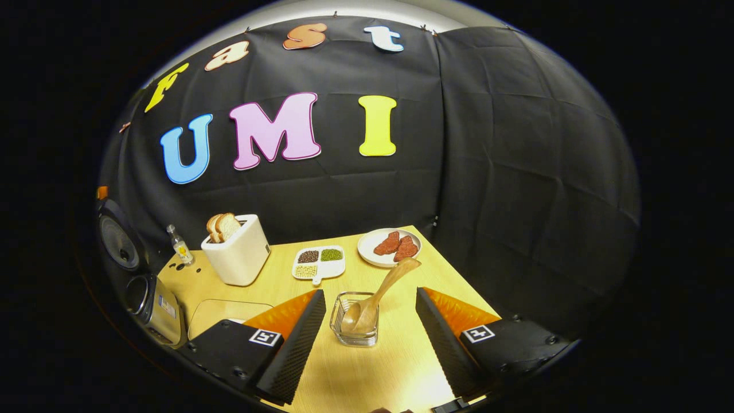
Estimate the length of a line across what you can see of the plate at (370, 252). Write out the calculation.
Actual span ≈ 19.4 cm
Opposite edges: (358, 248), (420, 248)
Span in pixels = 420 - 358 = 62 px
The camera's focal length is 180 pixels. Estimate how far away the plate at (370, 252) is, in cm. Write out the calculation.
Distance from the camera = focal length × actual span / span in pixels = 180 × 19.4 / 62 = 56.3 cm
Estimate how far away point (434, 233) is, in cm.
101.3
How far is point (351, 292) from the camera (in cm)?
29.5
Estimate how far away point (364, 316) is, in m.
0.241
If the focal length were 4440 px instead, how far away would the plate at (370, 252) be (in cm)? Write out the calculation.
Distance from the camera = focal length × actual span / span in pixels = 4440 × 19.4 / 62 = 1389.3 cm
